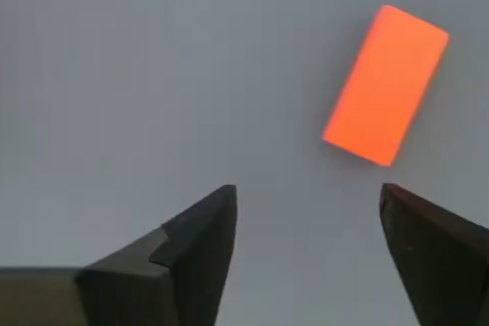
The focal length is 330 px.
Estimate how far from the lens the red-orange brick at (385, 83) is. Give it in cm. About 14.0 centimetres.
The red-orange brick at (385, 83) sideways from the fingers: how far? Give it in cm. Right: 3.5 centimetres.
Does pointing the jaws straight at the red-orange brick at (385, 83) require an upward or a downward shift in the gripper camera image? Up.
